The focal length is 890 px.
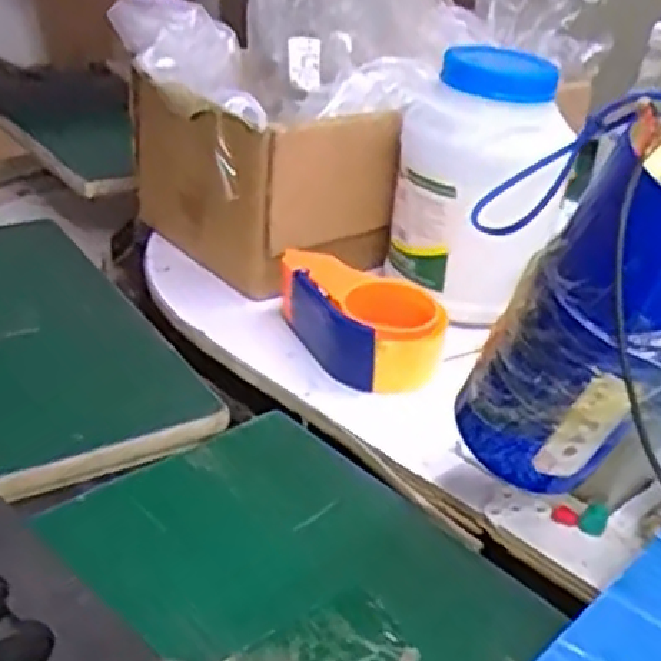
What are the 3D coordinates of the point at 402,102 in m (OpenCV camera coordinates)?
(0.064, -0.197, 0.796)

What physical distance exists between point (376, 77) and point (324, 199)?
0.129m

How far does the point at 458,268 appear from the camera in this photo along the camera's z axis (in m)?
0.765

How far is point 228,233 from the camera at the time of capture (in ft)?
2.586

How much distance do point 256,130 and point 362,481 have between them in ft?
0.955

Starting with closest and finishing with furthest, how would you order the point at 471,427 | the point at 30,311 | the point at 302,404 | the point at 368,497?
the point at 471,427 < the point at 368,497 < the point at 302,404 < the point at 30,311

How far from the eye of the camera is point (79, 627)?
1.454ft

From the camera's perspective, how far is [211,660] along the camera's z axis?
1.539 feet

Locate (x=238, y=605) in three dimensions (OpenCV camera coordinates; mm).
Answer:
(-53, 158, 504)

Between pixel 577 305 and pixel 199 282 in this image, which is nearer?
pixel 577 305

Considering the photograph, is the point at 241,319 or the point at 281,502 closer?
the point at 281,502

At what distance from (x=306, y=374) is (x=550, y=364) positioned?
271 mm

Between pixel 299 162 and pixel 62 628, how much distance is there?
1.337ft

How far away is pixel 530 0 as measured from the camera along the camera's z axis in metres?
0.972

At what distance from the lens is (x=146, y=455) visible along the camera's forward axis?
0.632 metres

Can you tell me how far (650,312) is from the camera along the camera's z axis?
0.427 meters

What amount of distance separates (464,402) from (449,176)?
26.7cm

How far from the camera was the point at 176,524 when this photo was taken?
0.548 m

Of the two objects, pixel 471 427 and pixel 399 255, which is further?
pixel 399 255

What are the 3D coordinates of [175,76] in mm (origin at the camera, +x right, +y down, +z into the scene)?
(-128, -209, 774)

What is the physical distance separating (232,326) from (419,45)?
0.345 m

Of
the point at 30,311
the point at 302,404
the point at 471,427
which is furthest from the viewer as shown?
the point at 30,311

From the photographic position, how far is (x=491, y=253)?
2.485 ft
